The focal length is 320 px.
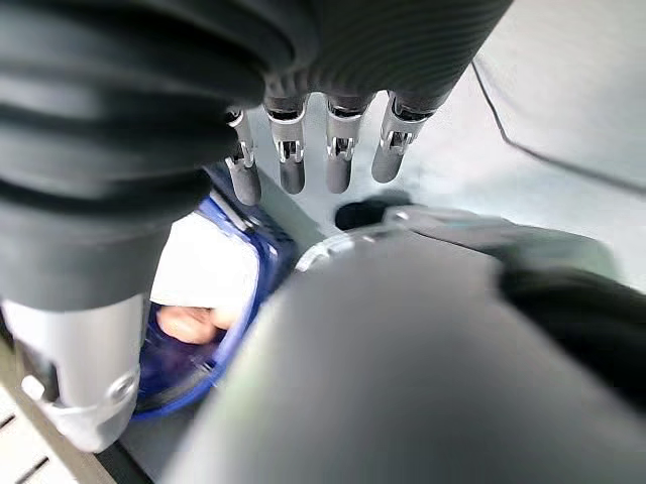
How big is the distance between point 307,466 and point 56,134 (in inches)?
2.90

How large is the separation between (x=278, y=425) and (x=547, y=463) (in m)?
0.056

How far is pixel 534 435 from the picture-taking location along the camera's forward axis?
66 mm

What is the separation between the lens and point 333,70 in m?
0.073

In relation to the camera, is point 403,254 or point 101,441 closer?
point 101,441

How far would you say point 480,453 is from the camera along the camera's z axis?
0.213 ft

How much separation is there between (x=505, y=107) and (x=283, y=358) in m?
0.643

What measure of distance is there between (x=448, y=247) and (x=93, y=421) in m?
0.127

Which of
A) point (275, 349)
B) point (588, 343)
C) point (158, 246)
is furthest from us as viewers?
point (588, 343)

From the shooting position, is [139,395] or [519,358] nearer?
[519,358]

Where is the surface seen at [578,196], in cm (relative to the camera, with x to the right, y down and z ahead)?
(46.3, -10.8, 55.1)

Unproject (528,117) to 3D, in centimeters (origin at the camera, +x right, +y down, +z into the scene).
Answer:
(37.4, -24.1, 54.8)

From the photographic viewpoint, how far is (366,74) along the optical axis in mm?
76

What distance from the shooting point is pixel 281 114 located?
0.400ft

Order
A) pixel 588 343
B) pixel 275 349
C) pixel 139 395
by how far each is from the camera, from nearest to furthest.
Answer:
pixel 275 349
pixel 588 343
pixel 139 395

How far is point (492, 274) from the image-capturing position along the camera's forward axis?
0.112 meters

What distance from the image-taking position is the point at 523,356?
83mm

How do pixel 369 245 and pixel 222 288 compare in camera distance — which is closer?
pixel 369 245

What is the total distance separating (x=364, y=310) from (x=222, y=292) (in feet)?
1.341

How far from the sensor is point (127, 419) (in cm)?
8.1

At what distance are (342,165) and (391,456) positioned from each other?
0.137 metres

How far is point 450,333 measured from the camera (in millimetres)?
90

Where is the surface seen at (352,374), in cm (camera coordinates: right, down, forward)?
(1.2, 3.0, 8.4)
